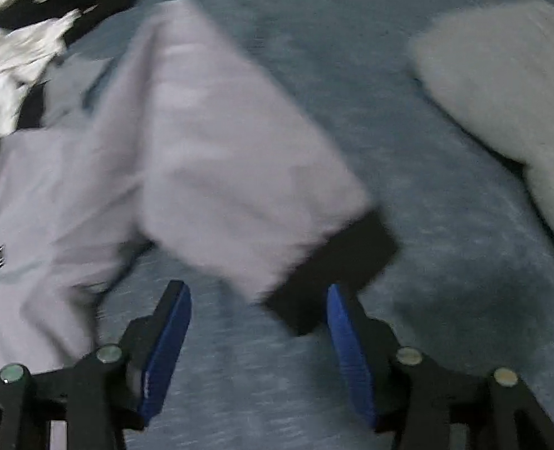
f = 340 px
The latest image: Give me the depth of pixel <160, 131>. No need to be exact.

Pixel <160, 131> sits about 0.22 m away.

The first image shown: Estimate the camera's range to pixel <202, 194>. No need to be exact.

About 0.21 m from the camera.

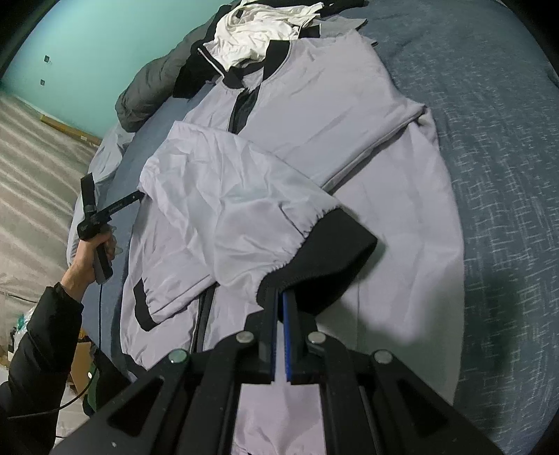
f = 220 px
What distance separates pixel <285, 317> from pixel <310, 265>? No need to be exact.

They're about 0.05 m apart.

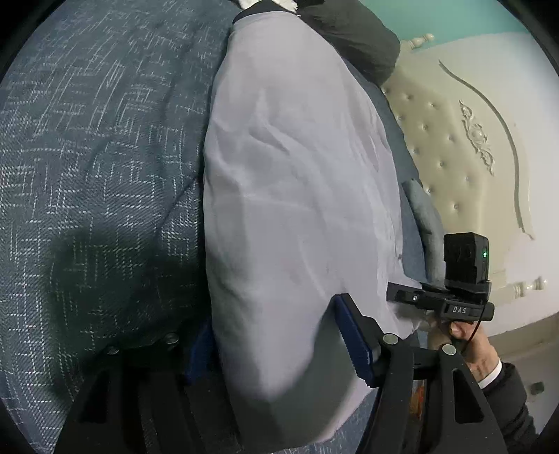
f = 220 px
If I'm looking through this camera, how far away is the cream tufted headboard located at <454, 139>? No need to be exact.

About 0.65 m.

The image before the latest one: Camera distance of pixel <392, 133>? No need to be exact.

Roughly 0.17 m from the viewpoint.

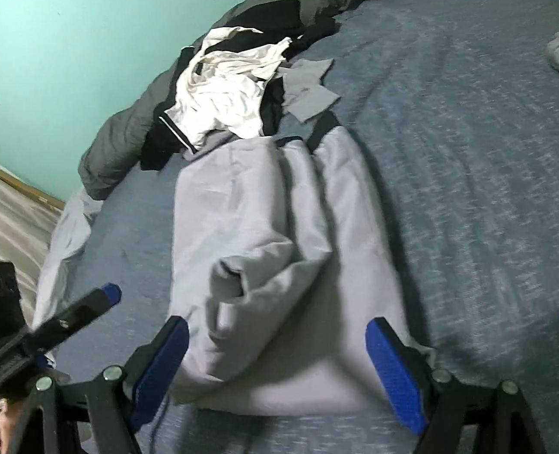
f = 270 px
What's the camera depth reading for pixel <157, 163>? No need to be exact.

It's about 0.76 m away.

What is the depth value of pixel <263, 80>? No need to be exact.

Maybe 0.57 m.

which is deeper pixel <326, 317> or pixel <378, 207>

The farther one is pixel <378, 207>.

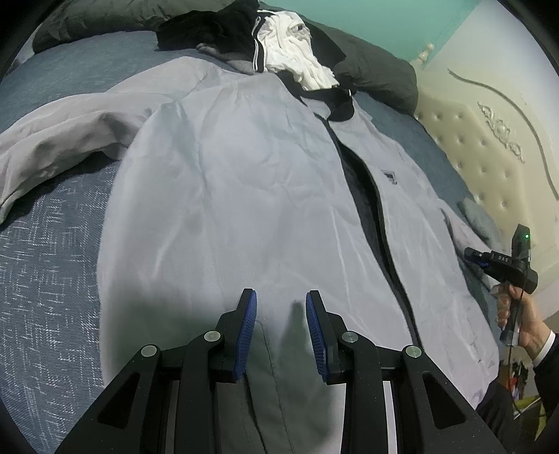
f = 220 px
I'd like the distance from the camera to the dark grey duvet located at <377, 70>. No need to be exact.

Its depth is about 0.69 m.

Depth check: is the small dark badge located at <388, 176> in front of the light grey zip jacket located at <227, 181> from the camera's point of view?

nope

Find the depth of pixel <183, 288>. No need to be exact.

0.11 m or so.

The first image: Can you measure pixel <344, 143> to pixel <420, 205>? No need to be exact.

Roughly 0.08 m.

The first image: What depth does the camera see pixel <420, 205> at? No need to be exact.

I'd estimate 0.23 m.

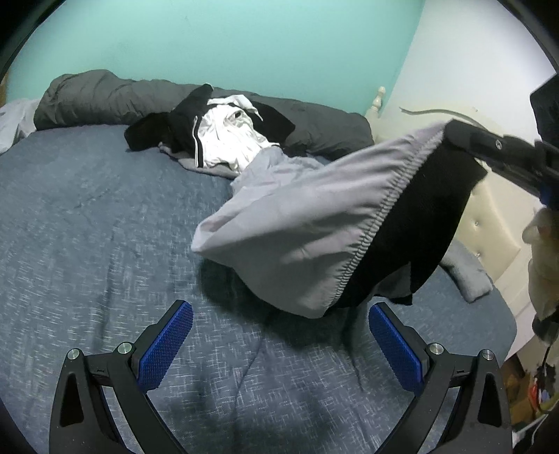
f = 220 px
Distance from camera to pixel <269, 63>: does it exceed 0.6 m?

yep

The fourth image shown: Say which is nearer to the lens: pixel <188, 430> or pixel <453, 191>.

Pixel <453, 191> is closer to the camera.

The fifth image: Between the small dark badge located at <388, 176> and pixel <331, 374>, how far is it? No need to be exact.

approx 0.32 m

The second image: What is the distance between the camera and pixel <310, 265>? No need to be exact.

Close to 0.14 m.

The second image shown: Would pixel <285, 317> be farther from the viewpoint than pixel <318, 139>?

nope

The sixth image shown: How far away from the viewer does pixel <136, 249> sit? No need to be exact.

0.27 m.

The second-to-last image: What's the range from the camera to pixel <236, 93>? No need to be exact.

That's 0.23 m.

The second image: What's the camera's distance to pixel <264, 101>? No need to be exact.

It's roughly 0.29 m from the lens.

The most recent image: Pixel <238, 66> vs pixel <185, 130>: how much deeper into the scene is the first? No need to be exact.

Something like 0.39 m.

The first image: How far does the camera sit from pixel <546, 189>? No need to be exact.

Looks like 0.18 m.

